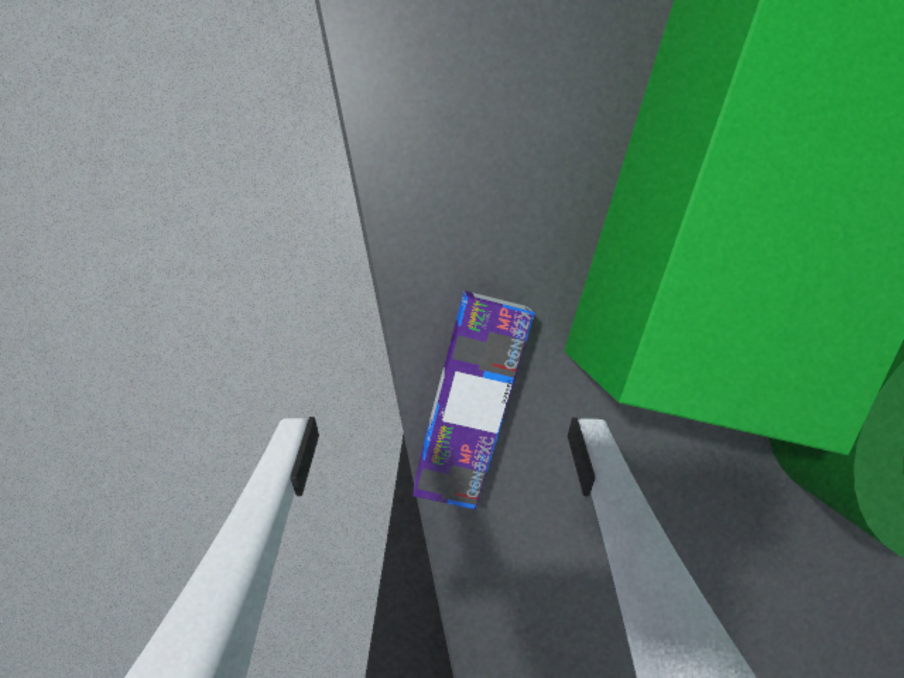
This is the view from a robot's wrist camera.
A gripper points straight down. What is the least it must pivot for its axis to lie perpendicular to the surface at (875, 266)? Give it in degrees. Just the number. 0
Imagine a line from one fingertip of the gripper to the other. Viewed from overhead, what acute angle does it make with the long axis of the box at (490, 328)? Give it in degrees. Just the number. 76
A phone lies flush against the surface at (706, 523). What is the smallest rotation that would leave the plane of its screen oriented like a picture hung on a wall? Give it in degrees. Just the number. 90
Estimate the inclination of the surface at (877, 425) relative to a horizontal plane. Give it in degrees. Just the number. 0
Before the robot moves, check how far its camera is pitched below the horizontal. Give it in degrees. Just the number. 77
